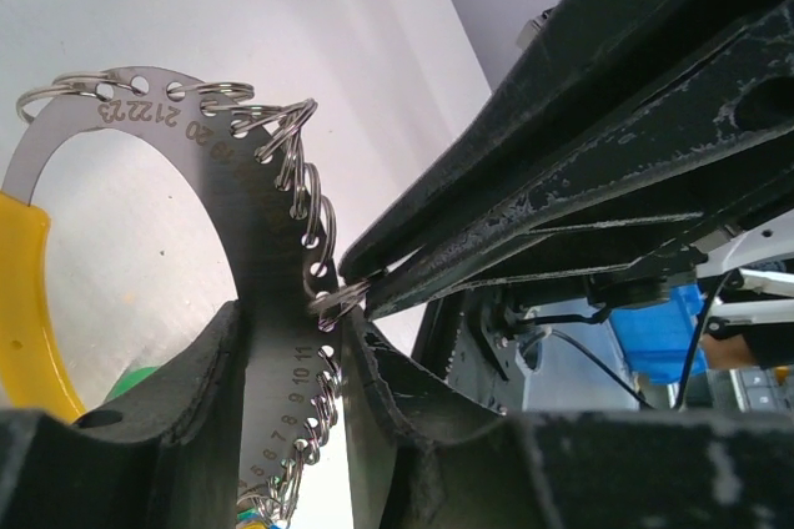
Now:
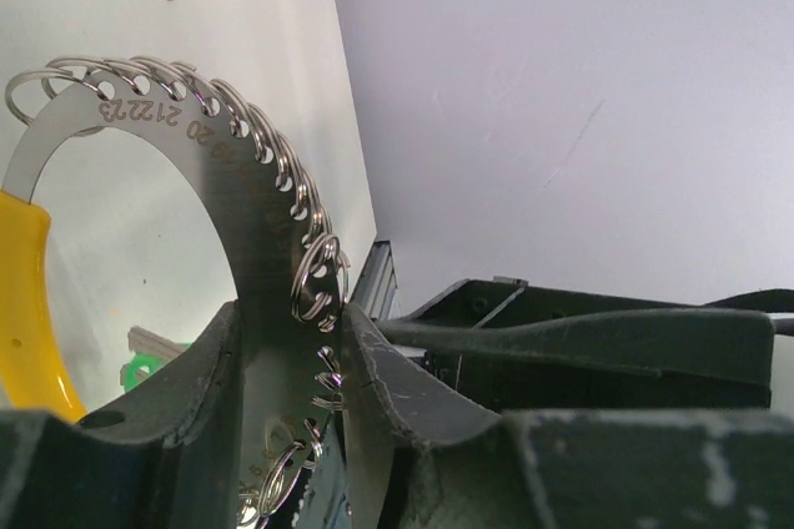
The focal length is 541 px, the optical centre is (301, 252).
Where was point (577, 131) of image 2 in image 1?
out of view
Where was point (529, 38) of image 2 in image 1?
out of view
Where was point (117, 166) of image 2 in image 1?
[92, 138]
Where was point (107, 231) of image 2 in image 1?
[98, 215]
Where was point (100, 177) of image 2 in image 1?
[71, 159]
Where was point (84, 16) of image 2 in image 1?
out of view
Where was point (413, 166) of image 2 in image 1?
out of view
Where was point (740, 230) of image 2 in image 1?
out of view
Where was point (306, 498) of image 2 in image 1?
hidden
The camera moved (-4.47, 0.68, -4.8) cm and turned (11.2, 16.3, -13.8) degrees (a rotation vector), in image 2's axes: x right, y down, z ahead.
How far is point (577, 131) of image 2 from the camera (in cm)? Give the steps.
Same point in image 1: out of view, so can't triangulate
Depth by eye ≈ 70.0 cm
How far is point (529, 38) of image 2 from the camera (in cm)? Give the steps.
Same point in image 1: out of view, so can't triangulate
Depth by eye ≈ 67.6 cm
